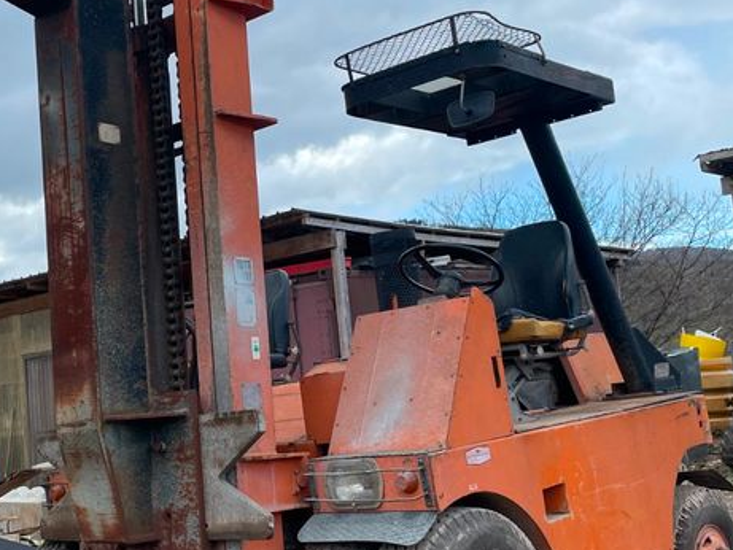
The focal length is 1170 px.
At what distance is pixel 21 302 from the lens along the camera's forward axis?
64.0 ft

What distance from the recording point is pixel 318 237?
46.9 feet

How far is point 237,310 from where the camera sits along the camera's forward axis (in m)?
4.09

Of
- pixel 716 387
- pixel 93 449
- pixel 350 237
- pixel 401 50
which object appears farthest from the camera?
pixel 716 387

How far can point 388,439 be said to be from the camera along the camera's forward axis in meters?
4.16

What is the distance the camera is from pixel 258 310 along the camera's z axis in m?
4.18

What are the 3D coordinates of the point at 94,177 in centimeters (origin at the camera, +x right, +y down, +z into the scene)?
(-98, -35, 415)

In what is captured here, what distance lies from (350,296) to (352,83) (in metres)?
9.53

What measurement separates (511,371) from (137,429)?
2019mm

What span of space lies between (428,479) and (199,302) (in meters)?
1.00

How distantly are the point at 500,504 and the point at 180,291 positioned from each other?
143 cm

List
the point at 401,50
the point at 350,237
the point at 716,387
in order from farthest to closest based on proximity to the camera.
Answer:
the point at 716,387 > the point at 350,237 > the point at 401,50

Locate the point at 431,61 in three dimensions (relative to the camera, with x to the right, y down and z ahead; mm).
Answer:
(279, -935, 5170)

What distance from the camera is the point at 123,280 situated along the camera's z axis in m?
4.19

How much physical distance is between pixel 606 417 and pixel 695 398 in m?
1.33

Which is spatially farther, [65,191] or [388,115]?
[388,115]

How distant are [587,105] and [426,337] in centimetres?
191

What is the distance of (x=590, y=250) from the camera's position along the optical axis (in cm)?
608

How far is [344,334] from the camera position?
1347cm

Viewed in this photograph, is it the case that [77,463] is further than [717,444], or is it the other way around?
[717,444]

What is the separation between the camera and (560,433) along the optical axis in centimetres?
479

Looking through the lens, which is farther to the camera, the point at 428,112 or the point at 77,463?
the point at 428,112

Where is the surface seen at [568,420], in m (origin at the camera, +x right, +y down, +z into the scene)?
(0.85, 0.62, 5.04)
